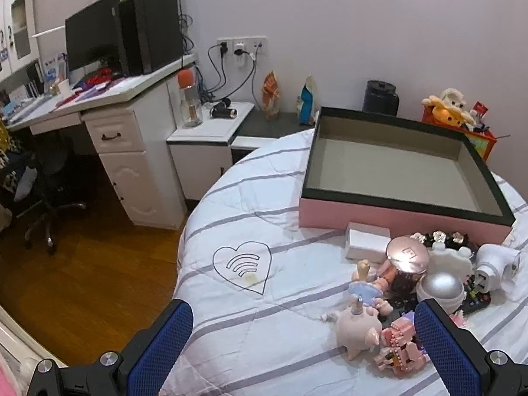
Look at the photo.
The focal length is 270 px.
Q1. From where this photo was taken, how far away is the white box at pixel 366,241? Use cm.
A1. 28 centimetres from the camera.

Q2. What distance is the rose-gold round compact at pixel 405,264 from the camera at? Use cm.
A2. I'd say 23 centimetres.

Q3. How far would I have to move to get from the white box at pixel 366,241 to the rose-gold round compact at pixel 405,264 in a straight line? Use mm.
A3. It's about 60 millimetres.

